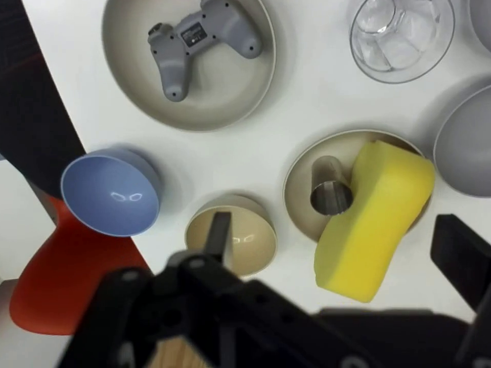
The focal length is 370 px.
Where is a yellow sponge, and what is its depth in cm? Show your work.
Position in the image: (377, 217)
Endpoints: (339, 293), (405, 150)
Apparent size = √((405 − 339)² + (293 − 150)²) = 157 px
Physical size ≈ 21.0 cm
Depth = focal length × physical size ÷ apparent size = 370 × 21.0 ÷ 157 = 49.5 cm
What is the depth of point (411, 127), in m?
0.556
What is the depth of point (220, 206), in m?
0.573
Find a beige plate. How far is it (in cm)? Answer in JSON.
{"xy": [300, 189], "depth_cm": 61.5}
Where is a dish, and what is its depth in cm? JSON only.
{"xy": [219, 99], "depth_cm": 54.1}
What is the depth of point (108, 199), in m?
0.634
